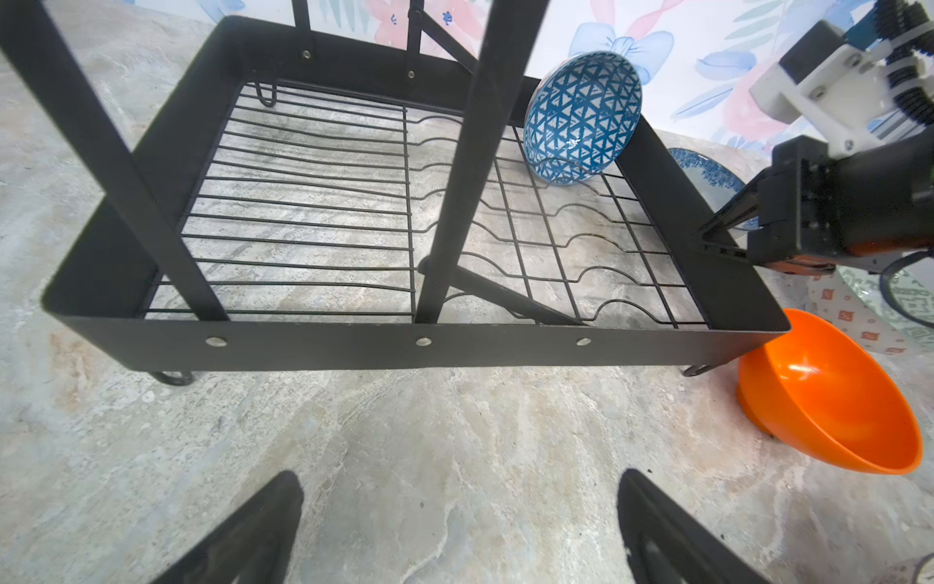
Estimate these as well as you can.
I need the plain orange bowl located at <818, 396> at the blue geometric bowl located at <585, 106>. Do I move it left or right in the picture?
left
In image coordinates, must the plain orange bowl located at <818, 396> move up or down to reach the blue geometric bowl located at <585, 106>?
up
